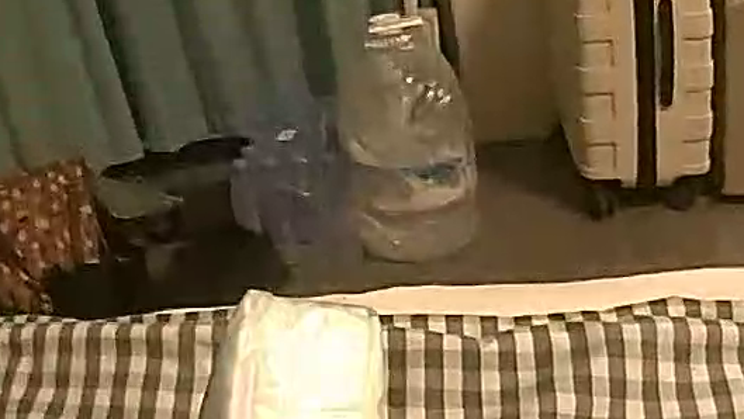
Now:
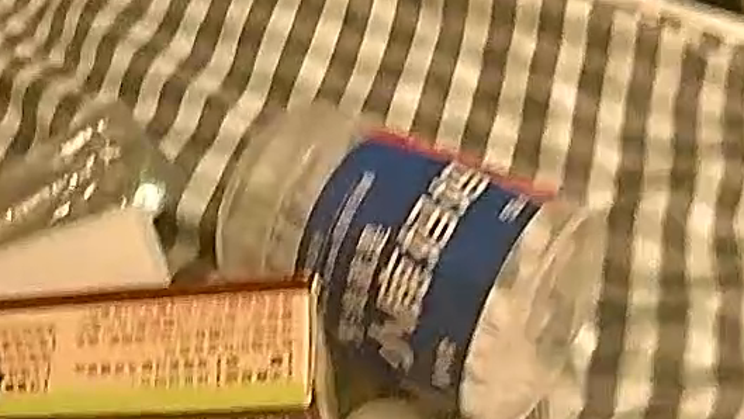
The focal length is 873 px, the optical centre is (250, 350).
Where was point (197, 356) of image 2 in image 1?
out of view
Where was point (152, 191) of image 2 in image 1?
out of view
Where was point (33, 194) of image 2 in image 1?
out of view
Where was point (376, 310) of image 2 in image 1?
out of view
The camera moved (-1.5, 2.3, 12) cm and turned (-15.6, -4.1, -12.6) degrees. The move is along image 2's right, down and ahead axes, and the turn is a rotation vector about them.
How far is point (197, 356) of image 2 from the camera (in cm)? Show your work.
Same point in image 1: out of view, so can't triangulate
Depth ≈ 16.1 cm
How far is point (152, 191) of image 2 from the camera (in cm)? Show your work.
Same point in image 1: out of view, so can't triangulate
Depth ≈ 26.2 cm
